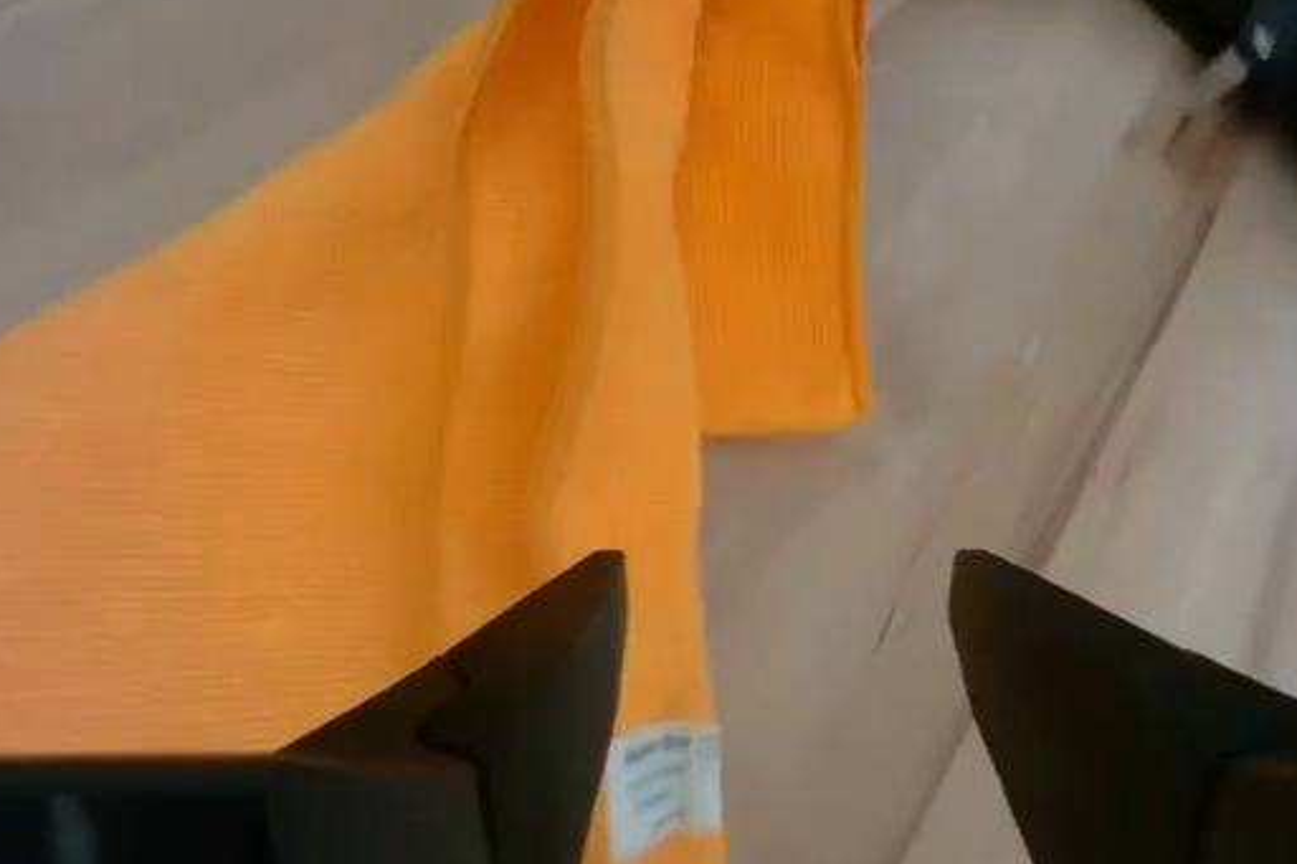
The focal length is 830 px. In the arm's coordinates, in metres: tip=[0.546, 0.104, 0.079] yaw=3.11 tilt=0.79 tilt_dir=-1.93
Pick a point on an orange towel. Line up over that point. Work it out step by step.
Orange towel: pixel (292, 447)
Spot straight below the gripper: (653, 658)
Error right in the image ≈ -0.079 m
Error up in the image ≈ 0.040 m
Image right, in the arm's axes = (cos(yaw), sin(yaw)) = (cos(3.11), sin(3.11)) = (-1.000, 0.032)
Image up, in the arm's axes = (-sin(yaw), cos(yaw)) = (-0.032, -1.000)
Move = error right × image right + error up × image up = -0.079 × (-1.000, 0.032) + 0.040 × (-0.032, -1.000) = (0.078, -0.043) m
New position = tip + move = (0.546, 0.104) + (0.078, -0.043) = (0.624, 0.061) m
Distance to move = √(0.078² + (-0.043)²) = 0.089 m
Lined up already (within 0.02 m)? 0.089 ≥ 0.02, so no
